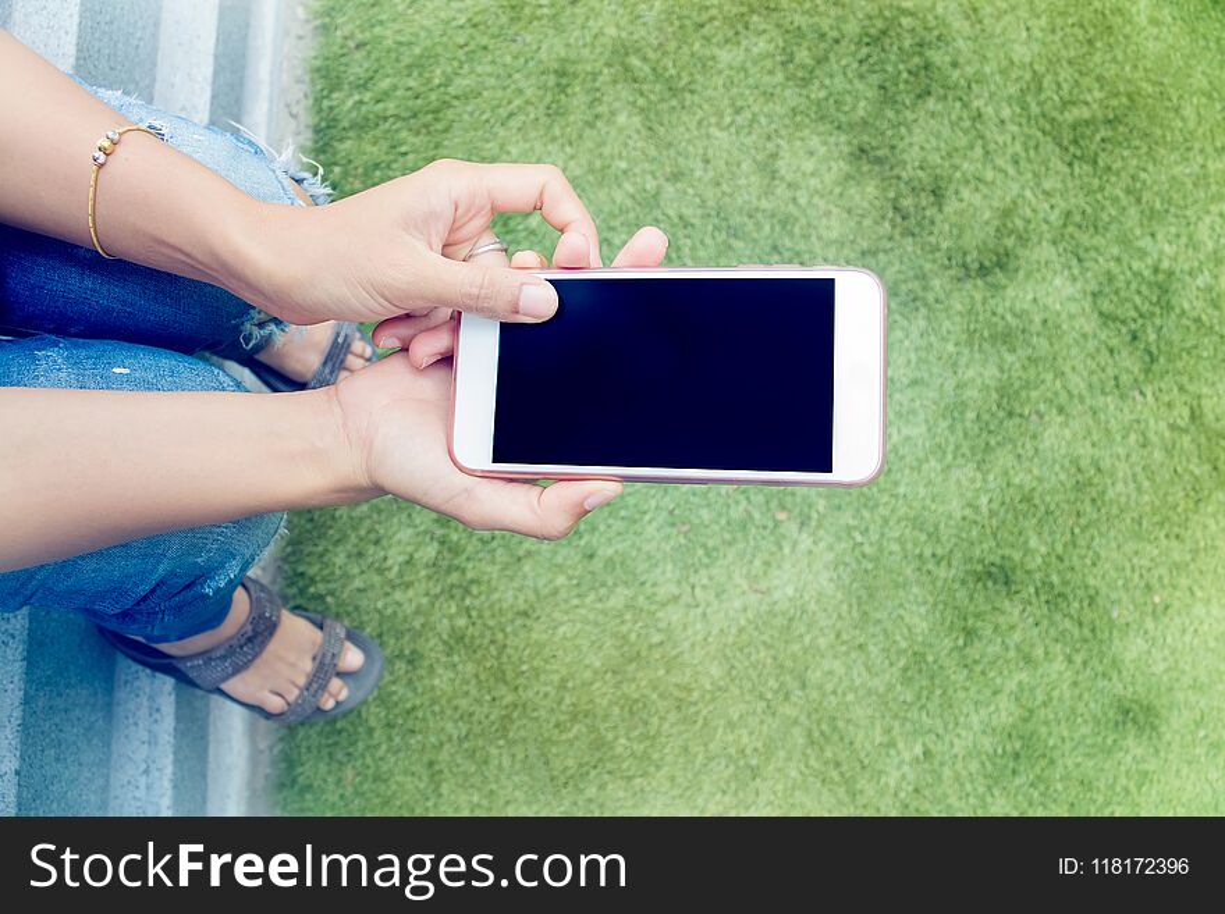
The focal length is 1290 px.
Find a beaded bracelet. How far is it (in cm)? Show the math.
Pixel: (100, 162)
Edge pixels: (93, 248), (130, 125)
Apparent size = sqrt((130 - 93)^2 + (248 - 125)^2) = 128 px
Real size: about 4.2 cm
Distance from the camera = focal length * real size / apparent size = 1290 * 4.2 / 128 = 42.3 cm
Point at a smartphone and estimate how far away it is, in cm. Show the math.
Pixel: (681, 380)
Edge pixels: (455, 393), (881, 367)
Apparent size = sqrt((881 - 455)^2 + (393 - 367)^2) = 427 px
Real size: about 14.9 cm
Distance from the camera = focal length * real size / apparent size = 1290 * 14.9 / 427 = 45.0 cm
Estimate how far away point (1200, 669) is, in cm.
62.1
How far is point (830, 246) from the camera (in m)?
0.627
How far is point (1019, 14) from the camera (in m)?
0.638
